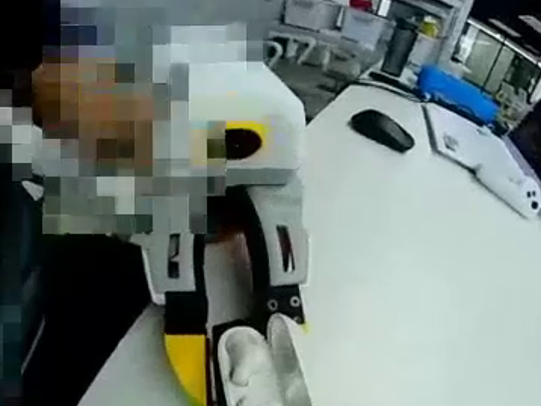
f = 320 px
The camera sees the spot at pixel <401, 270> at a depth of 25 centimeters.
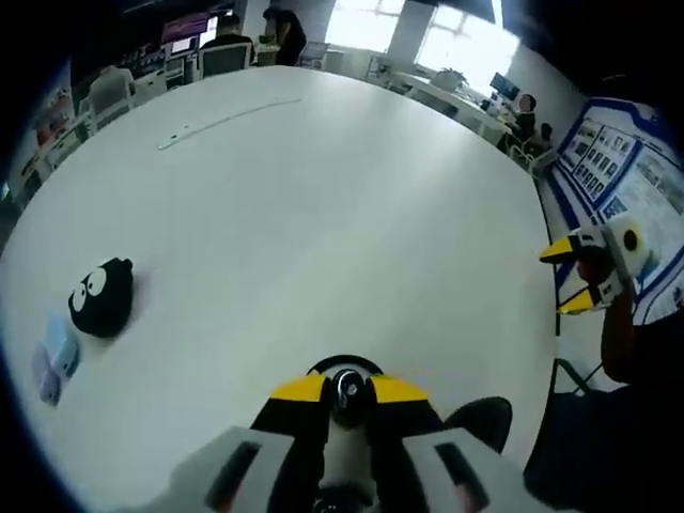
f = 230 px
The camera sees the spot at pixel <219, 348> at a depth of 12 centimeters.
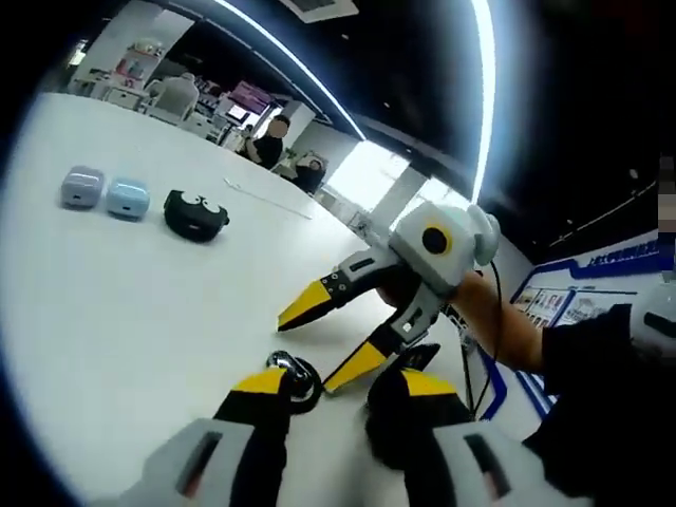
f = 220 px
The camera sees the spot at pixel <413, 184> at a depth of 475 centimeters.
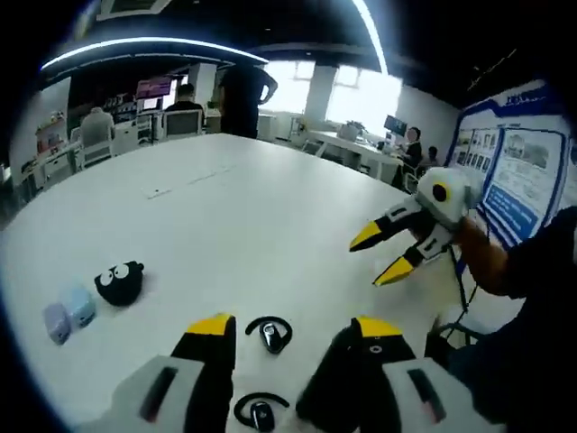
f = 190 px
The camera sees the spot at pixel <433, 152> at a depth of 298 centimeters.
